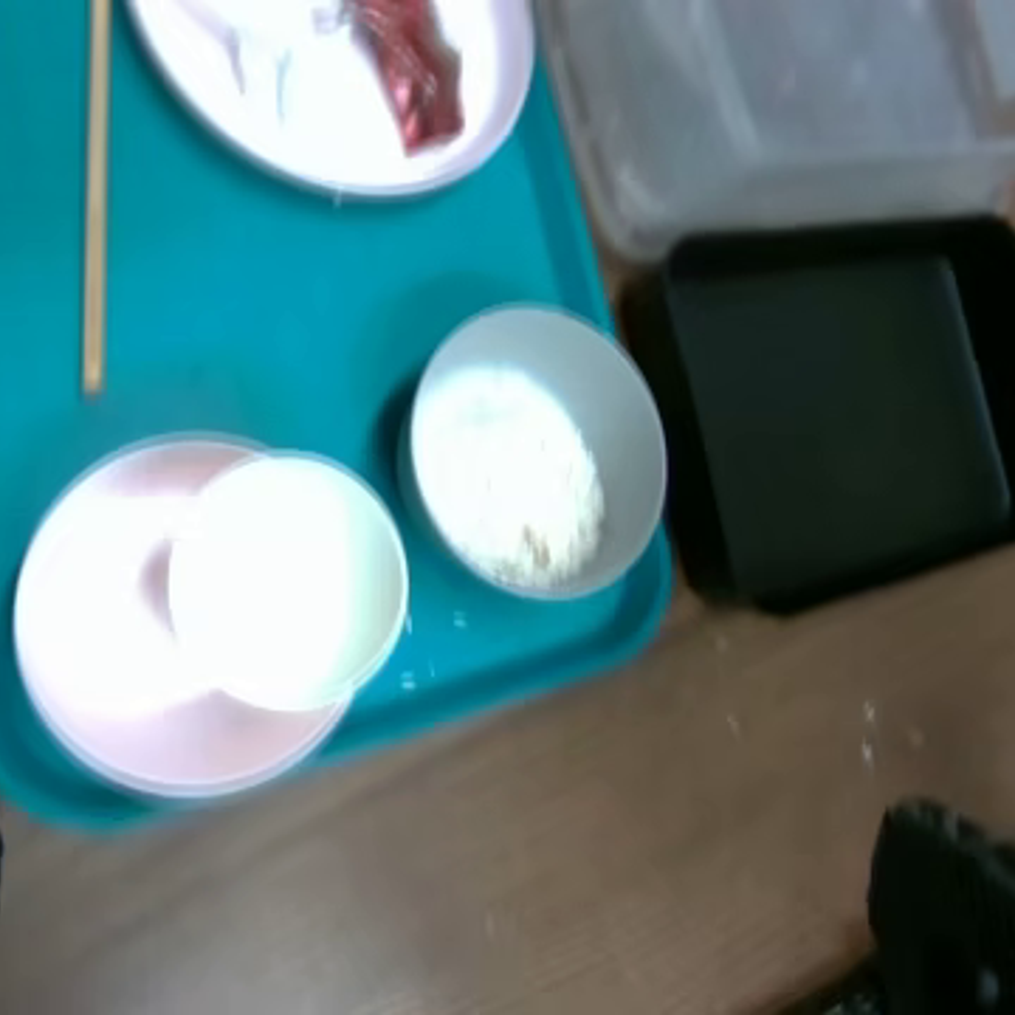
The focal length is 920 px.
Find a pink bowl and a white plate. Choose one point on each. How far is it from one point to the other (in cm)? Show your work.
Pink bowl: at (156, 731), depth ≈ 31.6 cm
White plate: at (305, 117), depth ≈ 39.4 cm
Difference across the image ≈ 25.0 cm
Depth difference = 39.4 - 31.6 = 7.8 cm
Straight-line distance = sqrt(difference across the image^2 + depth difference^2) = sqrt(25.0^2 + 7.8^2) = 26.2 cm
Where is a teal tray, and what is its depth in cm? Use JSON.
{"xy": [294, 294], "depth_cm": 38.9}
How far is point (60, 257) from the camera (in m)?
0.35
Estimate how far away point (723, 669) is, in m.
0.46
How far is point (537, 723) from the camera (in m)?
0.41
